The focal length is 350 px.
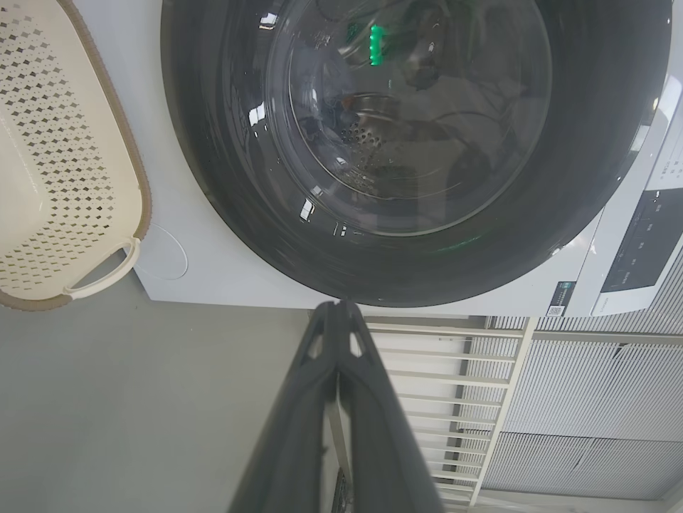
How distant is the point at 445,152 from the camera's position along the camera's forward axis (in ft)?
1.304

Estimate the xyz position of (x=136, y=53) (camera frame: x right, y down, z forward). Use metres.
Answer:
(-0.219, -0.216, 0.357)

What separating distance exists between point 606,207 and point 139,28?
54.2cm

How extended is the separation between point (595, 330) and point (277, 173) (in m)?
1.598

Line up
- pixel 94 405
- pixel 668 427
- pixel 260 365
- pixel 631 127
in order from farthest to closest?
pixel 668 427, pixel 260 365, pixel 94 405, pixel 631 127

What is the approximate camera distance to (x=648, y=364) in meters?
1.458

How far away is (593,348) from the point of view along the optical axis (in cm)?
146.2

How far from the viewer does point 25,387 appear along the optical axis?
405mm

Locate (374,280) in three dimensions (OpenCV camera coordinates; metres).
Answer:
(0.042, 0.030, 0.436)

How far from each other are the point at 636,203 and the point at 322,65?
0.388 m

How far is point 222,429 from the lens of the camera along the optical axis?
0.888m

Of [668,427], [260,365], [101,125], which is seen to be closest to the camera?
[101,125]

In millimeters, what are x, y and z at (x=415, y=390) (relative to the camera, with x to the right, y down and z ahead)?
(365, 657, 1709)

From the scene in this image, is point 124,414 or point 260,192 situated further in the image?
point 124,414

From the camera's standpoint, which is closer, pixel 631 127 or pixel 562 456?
pixel 631 127

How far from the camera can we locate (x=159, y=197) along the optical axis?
1.515 feet

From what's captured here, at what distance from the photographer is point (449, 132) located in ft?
1.270

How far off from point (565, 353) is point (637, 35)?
1.573m

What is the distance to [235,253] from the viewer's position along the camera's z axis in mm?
498

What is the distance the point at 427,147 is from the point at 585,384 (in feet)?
5.670

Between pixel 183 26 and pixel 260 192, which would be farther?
pixel 260 192

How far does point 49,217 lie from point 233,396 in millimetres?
671

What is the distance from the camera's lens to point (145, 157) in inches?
16.92
